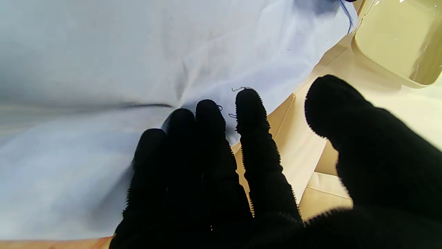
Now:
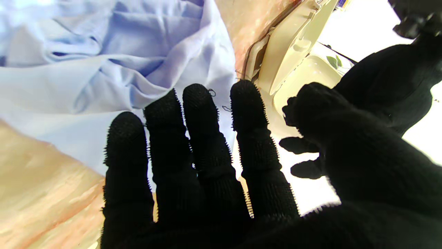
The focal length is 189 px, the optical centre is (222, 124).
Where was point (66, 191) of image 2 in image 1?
hidden
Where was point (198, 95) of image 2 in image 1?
moved
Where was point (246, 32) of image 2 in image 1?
out of view
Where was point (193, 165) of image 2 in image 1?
moved
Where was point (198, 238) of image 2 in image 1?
on the gripper
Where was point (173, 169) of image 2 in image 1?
moved
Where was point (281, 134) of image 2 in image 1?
[369, 82]
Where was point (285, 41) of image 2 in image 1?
out of view
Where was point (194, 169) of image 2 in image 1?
moved
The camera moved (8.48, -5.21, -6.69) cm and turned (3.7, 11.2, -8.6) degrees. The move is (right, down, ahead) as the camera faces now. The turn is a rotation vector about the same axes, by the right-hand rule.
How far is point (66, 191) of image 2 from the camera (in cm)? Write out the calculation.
Same point in image 1: hidden, so can't triangulate
Depth by eye ≈ 21.5 cm
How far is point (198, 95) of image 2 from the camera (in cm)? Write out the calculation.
Same point in image 1: it moved, so can't triangulate
Depth by eye ≈ 10.4 cm
